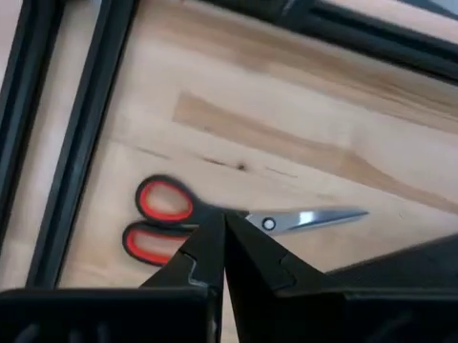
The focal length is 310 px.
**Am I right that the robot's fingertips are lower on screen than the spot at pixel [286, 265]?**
No.

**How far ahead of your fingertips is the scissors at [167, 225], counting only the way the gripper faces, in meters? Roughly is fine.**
0.12 meters ahead.

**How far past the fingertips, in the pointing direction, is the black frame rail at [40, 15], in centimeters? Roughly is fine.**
Approximately 15 centimeters.

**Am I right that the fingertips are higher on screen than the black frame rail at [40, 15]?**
No.

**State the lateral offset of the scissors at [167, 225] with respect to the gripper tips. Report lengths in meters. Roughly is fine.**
From here, 0.04 meters left.

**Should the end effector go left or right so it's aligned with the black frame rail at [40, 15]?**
Confirmed: left.

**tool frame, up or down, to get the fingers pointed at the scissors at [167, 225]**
It's down in the gripper's frame.

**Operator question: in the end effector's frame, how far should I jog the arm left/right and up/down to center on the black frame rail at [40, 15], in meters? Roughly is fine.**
Shift 0.13 meters left and 0.09 meters up.

